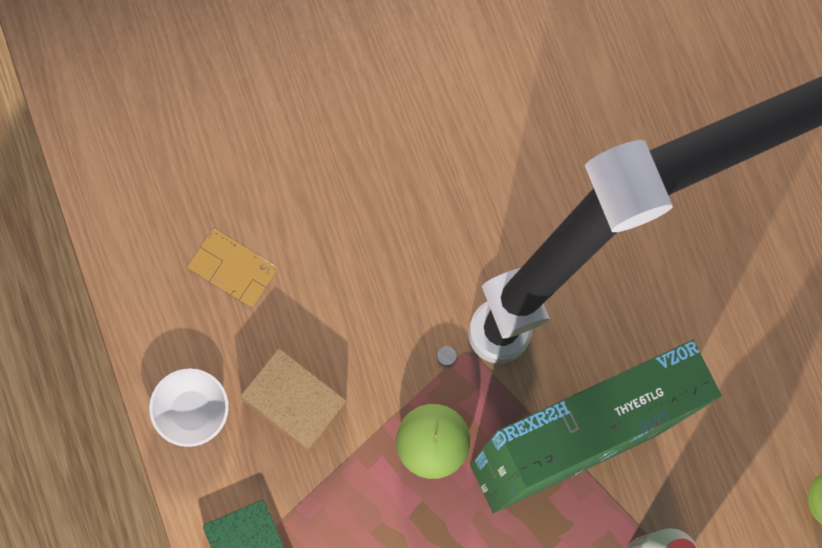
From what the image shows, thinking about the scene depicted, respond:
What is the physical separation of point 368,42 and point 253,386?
1.407 ft

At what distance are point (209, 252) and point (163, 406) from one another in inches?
7.11

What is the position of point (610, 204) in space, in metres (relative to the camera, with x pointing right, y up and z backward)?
(0.156, 0.054, -1.271)

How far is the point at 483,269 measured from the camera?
1.830 meters

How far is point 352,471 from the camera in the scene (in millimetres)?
1773

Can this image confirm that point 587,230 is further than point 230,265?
No

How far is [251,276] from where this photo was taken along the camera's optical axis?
5.955 feet

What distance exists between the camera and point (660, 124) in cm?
187.7

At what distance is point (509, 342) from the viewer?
5.769 ft

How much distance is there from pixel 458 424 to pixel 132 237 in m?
0.423

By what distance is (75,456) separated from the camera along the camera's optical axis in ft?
8.478

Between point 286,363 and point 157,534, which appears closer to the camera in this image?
point 286,363

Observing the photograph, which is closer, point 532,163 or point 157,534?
point 532,163

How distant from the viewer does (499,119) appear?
186.9 centimetres

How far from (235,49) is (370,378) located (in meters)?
0.412

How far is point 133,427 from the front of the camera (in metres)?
1.773

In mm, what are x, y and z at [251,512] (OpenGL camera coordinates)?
(-170, -254, -1735)
